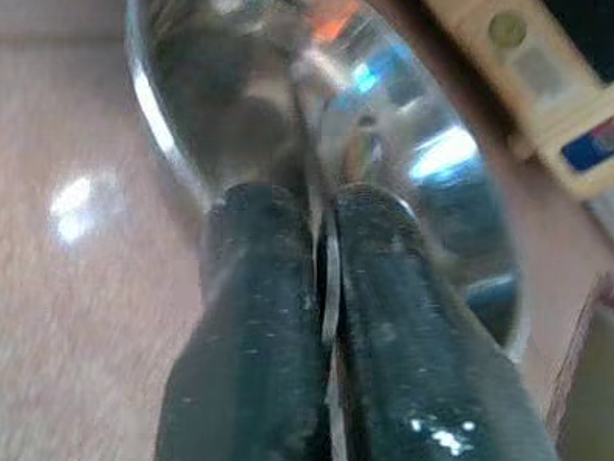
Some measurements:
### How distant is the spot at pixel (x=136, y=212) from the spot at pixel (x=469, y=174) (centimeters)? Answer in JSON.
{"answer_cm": 12.6}

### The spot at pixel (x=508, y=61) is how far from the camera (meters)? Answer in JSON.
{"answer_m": 0.343}

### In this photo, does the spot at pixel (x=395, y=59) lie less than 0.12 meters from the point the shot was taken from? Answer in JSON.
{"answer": false}

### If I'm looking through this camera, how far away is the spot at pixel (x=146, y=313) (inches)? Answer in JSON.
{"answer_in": 5.6}

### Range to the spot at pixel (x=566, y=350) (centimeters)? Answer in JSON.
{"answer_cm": 31.1}

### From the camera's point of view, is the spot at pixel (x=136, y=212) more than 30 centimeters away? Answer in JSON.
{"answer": false}

